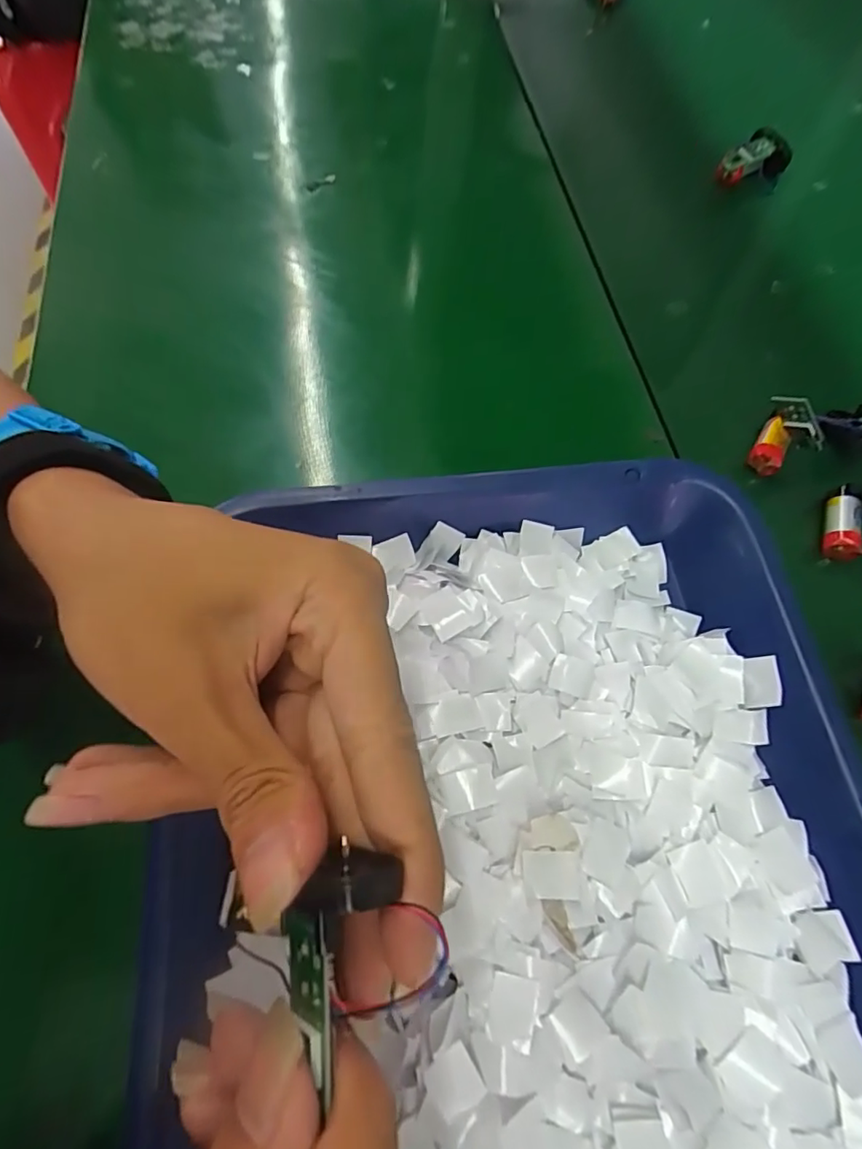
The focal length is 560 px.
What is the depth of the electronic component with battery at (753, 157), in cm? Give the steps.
Endpoints: (721, 185), (783, 137)
Physical span ≈ 5.4 cm
Span in pixels = sqrt((783 - 721)^2 + (185 - 137)^2) = 78 px
Depth = focal length * physical span / span in pixels = 560 * 5.4 / 78 = 38.8 cm
